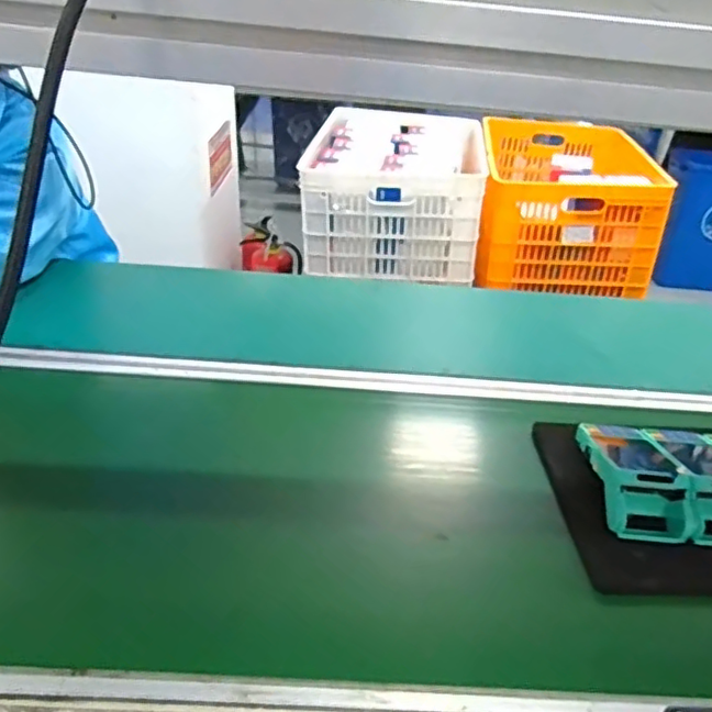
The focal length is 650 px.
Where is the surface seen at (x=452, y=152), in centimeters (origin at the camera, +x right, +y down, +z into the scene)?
(27.9, -59.0, 186.5)

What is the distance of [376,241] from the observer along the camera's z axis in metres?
1.63

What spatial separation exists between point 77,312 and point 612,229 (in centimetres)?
126.5

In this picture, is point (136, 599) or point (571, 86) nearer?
point (571, 86)

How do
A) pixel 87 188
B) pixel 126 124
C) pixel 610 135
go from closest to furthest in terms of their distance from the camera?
pixel 87 188, pixel 126 124, pixel 610 135

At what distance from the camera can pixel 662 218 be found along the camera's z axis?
1597 millimetres

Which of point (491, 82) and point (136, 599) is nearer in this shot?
point (491, 82)

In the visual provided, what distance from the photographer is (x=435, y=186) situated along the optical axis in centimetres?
155.7

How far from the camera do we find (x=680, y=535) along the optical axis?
2.062 ft

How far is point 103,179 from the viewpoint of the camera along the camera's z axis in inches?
58.80

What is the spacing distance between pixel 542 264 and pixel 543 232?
0.09 metres

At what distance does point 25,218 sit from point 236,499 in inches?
20.97

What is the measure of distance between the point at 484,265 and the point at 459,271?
7.2 cm

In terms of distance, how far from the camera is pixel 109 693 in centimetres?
49.1

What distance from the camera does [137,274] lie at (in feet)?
3.92

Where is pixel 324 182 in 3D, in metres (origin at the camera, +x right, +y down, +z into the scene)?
(-0.075, -0.420, 1.577)

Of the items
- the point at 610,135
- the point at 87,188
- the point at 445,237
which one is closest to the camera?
the point at 87,188

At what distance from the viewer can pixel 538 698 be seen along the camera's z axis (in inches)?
19.93

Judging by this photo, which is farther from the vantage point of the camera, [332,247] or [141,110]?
[332,247]

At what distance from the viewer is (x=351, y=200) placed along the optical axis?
1582mm

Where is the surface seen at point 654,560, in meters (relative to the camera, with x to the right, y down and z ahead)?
(0.288, 0.198, 0.620)

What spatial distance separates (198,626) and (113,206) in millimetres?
1144

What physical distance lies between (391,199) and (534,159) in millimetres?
765
